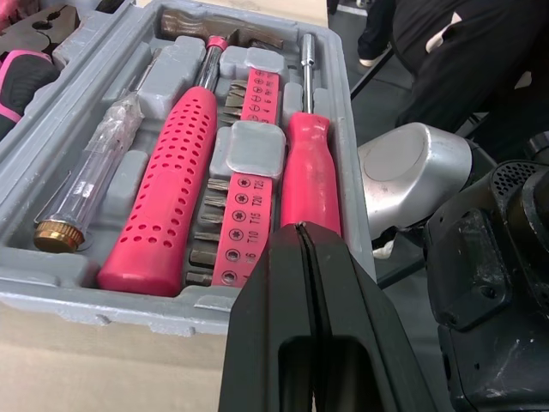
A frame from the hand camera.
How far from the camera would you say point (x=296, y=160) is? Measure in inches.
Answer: 5.3in.
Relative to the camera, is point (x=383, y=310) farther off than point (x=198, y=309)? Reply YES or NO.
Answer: NO.
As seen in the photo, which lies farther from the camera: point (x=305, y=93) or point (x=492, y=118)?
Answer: Point (x=492, y=118).
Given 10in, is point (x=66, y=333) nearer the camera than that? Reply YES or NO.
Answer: YES.
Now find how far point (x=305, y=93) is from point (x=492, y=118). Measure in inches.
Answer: 34.7in.
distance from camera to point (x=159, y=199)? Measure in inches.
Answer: 4.4in.
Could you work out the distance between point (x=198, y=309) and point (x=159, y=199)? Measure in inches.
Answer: 1.6in.
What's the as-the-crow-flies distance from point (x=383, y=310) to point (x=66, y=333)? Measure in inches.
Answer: 4.0in.
